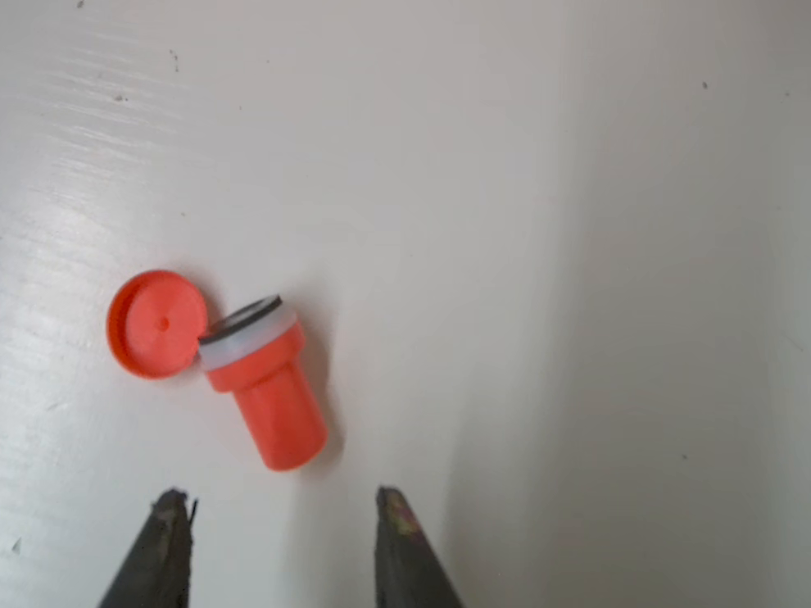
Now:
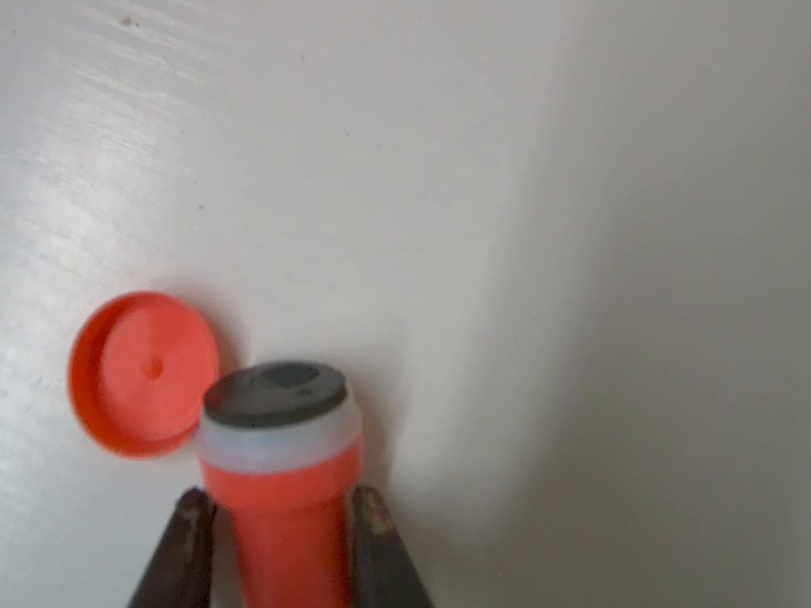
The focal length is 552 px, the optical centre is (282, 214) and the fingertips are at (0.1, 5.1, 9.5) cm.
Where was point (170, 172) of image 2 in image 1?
[161, 193]
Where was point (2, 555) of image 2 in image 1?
[70, 467]
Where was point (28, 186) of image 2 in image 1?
[63, 216]
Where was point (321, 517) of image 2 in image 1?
[284, 375]
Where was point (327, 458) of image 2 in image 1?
[276, 336]
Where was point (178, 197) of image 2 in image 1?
[168, 209]
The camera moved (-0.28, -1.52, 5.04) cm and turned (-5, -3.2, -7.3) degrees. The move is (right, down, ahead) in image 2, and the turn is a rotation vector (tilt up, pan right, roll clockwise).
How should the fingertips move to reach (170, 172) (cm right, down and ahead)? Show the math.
In image 1: (161, 193)
Lens distortion: small
With the camera's turn undone = (161, 193) rotated by (5, 3.2, 7.3) degrees = (199, 132)
Disparity in y = 132 - 172 = -40 px
Pixels from centre = 132 - 214 = -82 px
Depth = (focal length × move down - pixels from centre × move ahead) / disparity = (552 × (-1.52) - (-82) × 5.04) / (-40) = (-839.04 - (-413.28)) / (-40) = -425.76 / (-40) = 10.6 cm
Right of the camera = (x - centre x) × depth / focal length = (170 - 282) × 10.6 / 552 = -2.2 cm
Down from the camera = (y - centre y) × depth / focal length = (172 - 214) × 10.6 / 552 = -0.8 cm
Offset = (right, down, depth) - fingertips = (-2.2, -0.8, 10.6) - (0.1, 5.1, 9.5) = (-2.3, -5.9, 1.1) cm
Between the fingers? no
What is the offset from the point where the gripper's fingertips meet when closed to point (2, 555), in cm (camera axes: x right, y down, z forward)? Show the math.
In image 1: (70, 467)
Lens distortion: small
With the camera's turn undone = (70, 467) rotated by (5, 3.2, 7.3) degrees = (85, 381)
Disparity in y = 381 - 555 = -174 px
Pixels from centre = 381 - 214 = 167 px
Depth = (focal length × move down - pixels from centre × move ahead) / disparity = (552 × (-1.52) - 167 × 5.04) / (-174) = (-839.04 - 841.68) / (-174) = -1680.72 / (-174) = 9.7 cm
Right of the camera ≈ -4.9 cm
Down from the camera ≈ 5.6 cm
Offset = (right, down, depth) - fingertips = (-4.9, 5.6, 9.7) - (0.1, 5.1, 9.5) = (-5.0, 0.5, 0.2) cm
Between the fingers? maybe
